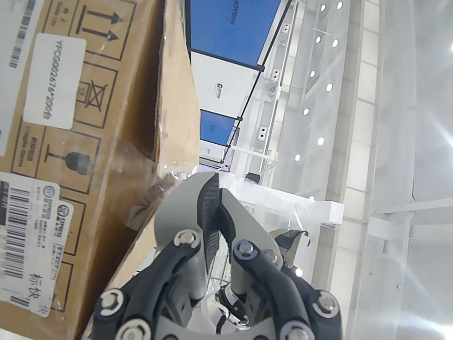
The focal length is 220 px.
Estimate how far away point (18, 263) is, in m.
0.125
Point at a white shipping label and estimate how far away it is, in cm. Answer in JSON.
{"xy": [57, 58], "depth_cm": 11.5}
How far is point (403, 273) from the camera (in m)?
3.810
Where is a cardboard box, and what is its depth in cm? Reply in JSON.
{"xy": [137, 100], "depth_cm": 12.9}
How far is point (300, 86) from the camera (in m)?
6.595
